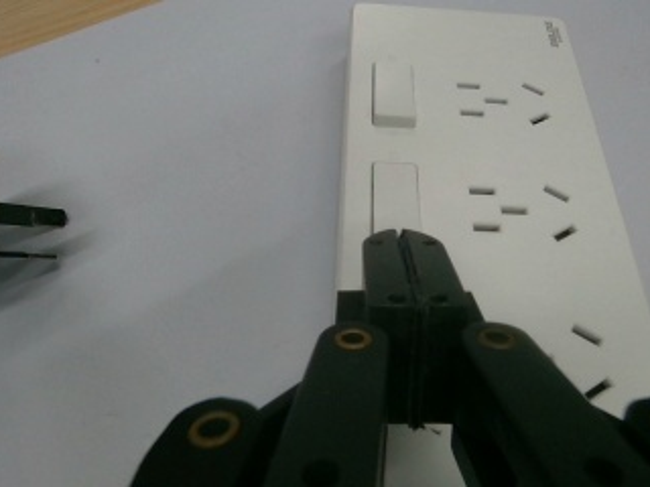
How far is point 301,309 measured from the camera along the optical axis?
139 millimetres

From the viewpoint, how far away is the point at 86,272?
0.146 m

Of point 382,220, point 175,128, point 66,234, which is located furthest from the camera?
point 175,128

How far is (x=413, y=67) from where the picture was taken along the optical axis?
154 millimetres

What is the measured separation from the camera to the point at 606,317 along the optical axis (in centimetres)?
11.2

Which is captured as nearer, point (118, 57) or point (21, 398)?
point (21, 398)

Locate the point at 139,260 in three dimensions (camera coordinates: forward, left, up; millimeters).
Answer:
(148, 60, -6)

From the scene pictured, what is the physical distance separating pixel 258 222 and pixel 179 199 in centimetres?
3.0

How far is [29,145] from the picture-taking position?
169 millimetres

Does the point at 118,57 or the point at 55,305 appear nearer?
the point at 55,305

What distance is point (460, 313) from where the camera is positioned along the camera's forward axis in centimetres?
7.6

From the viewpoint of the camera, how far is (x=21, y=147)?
0.169 metres

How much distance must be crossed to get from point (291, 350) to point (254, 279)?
0.026m

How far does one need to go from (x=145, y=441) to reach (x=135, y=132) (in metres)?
0.110

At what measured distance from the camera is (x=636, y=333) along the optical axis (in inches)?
4.35

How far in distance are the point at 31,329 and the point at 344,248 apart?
0.101 metres

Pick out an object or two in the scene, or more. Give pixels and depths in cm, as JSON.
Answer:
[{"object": "strip", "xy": [492, 191], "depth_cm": 13.2}]

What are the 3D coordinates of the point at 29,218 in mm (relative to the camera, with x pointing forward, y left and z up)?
(134, 86, 7)
